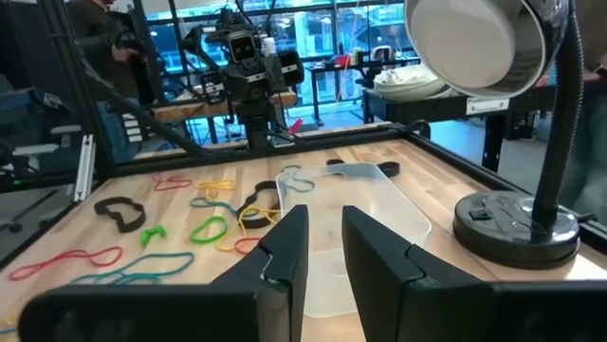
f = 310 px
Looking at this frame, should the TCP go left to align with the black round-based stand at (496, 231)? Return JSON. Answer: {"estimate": false}
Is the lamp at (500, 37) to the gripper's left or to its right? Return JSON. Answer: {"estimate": "right"}
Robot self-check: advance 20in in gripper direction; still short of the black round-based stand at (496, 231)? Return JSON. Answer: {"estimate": false}
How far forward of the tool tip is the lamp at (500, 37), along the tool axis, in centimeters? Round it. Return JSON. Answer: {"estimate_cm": 15}
